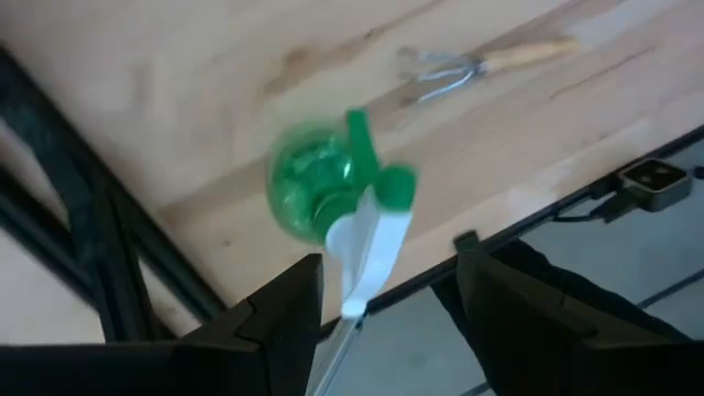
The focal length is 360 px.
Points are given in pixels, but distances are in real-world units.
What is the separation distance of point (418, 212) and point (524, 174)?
11.3cm

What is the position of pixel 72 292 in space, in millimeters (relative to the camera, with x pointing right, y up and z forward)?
(-221, -70, 275)

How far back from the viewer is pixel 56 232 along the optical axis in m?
0.235

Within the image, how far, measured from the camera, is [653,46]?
0.322 meters

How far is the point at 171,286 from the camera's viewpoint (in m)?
0.284

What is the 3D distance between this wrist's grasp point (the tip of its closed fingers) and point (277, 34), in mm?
202

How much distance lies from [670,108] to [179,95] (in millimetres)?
457

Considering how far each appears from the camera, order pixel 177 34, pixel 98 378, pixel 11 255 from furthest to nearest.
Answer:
pixel 11 255 > pixel 177 34 > pixel 98 378

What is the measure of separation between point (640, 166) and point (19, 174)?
0.532 m

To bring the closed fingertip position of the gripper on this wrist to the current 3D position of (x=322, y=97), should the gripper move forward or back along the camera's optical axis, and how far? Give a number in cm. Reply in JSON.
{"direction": "forward", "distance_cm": 16.2}

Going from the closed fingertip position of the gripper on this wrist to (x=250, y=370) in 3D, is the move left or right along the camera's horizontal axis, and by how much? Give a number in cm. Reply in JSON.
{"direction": "left", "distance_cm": 2.6}

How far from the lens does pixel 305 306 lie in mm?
83

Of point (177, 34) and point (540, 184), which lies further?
point (540, 184)

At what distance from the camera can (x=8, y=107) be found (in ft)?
0.683

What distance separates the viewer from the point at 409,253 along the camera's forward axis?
0.358 meters

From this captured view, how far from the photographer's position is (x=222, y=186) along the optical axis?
28.2 centimetres

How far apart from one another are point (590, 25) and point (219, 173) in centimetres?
33.1

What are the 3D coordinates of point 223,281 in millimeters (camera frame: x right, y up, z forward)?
(-118, -71, 320)

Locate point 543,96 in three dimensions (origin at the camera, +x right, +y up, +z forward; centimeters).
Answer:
(16.9, 9.5, 31.7)

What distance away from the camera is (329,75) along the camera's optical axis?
265 millimetres

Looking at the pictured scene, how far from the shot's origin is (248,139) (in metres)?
0.271

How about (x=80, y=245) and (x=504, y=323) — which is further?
(x=80, y=245)

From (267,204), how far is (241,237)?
0.126ft

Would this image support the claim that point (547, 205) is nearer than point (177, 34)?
No

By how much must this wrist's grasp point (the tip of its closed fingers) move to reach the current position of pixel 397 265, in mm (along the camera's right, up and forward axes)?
(33, -46, 252)

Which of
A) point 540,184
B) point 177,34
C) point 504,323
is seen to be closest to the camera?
point 504,323

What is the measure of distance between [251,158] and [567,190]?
0.320 metres
